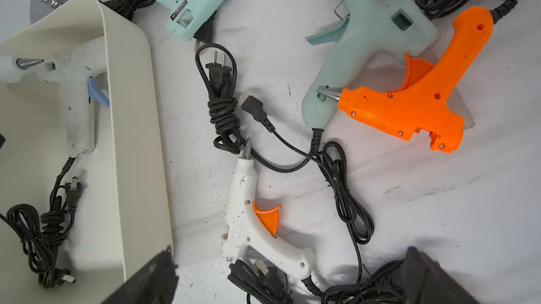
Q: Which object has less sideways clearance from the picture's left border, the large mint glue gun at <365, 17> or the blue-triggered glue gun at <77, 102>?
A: the blue-triggered glue gun
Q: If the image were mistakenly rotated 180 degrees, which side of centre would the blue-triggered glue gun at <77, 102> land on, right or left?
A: right
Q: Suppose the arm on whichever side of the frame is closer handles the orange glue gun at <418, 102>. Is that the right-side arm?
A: yes
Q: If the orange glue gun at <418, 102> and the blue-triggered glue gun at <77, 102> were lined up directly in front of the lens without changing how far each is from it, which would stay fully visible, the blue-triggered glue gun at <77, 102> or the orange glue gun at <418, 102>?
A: the orange glue gun
